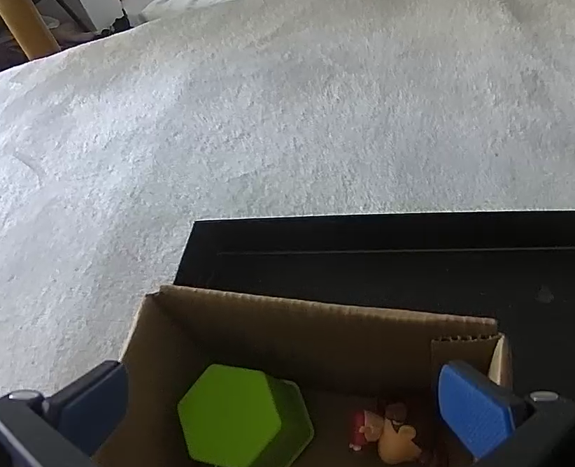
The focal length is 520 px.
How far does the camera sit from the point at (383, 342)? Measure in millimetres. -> 202 millimetres
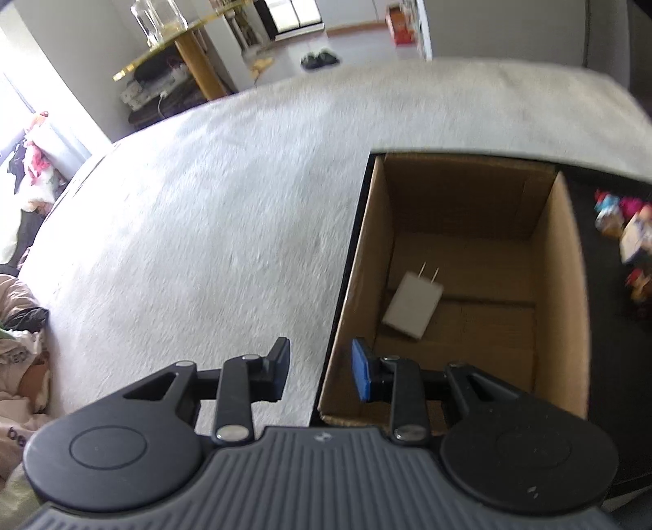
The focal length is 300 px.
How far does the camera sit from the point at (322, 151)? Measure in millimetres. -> 424 millimetres
